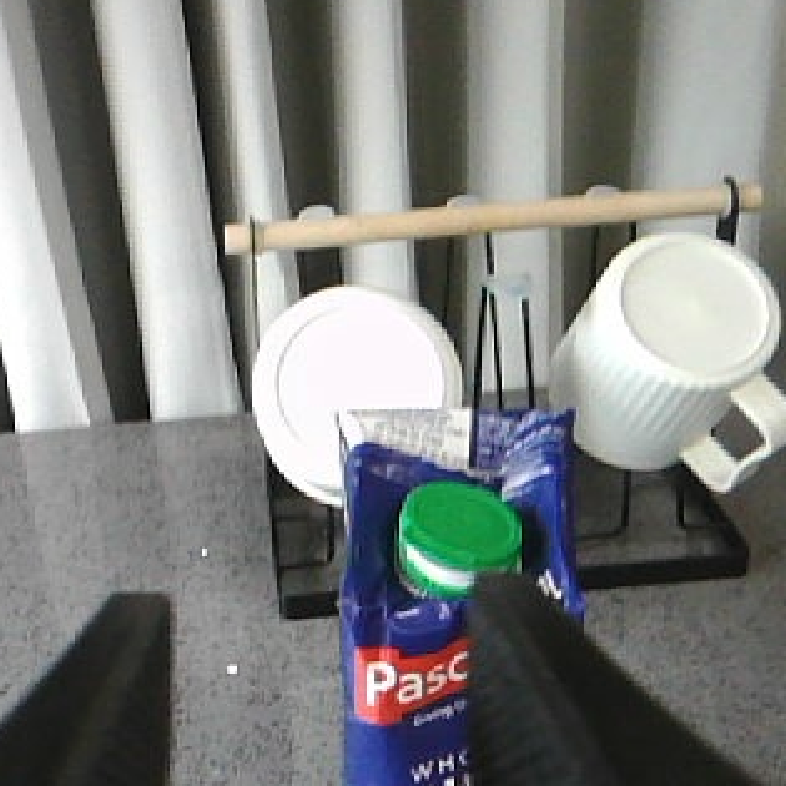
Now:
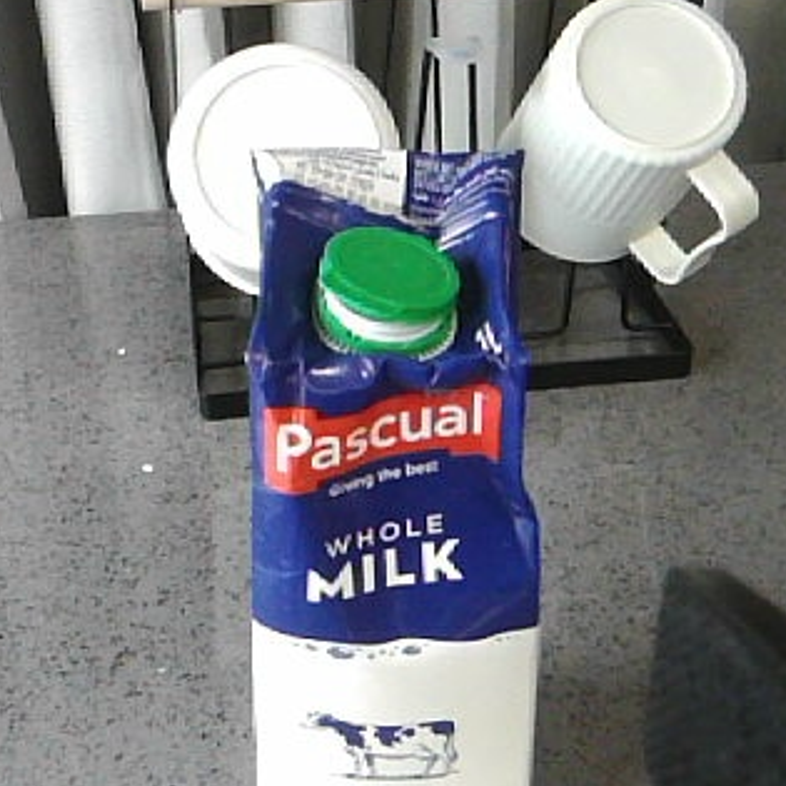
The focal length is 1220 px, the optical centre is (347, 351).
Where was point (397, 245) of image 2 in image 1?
[466, 500]
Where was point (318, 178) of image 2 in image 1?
[394, 437]
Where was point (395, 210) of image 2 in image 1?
[462, 464]
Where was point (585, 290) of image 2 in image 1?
[642, 489]
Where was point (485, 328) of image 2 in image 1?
[546, 575]
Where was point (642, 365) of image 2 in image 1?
[700, 565]
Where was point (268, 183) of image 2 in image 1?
[351, 442]
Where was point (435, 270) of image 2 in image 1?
[500, 523]
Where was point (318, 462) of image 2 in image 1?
[402, 696]
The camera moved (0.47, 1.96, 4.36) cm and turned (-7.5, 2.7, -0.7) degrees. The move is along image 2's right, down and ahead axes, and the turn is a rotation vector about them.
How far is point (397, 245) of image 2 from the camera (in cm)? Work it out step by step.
Match in image 1: (466, 500)
Lens distortion: small
Without the rotation = (466, 500) rotated by (7.5, -2.7, 0.7) degrees = (407, 340)
Shift in y = 340 - 245 = 95 px
Pixels from centre = 340 - 351 = -11 px
Depth = (focal length * move down - pixels from centre * move ahead) / shift = (1220 * 1.96 - (-11) * 4.36) / 95 = (2391.2 - (-47.96)) / 95 = 2439.16 / 95 = 25.7 cm
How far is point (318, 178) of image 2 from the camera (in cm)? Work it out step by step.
Match in image 1: (394, 437)
Lens distortion: small
Without the rotation = (394, 437) rotated by (7.5, -2.7, 0.7) degrees = (336, 277)
Shift in y = 277 - 178 = 99 px
Pixels from centre = 277 - 351 = -74 px
Depth = (focal length * move down - pixels from centre * move ahead) / shift = (1220 * 1.96 - (-74) * 4.36) / 99 = (2391.2 - (-322.64)) / 99 = 2713.84 / 99 = 27.4 cm
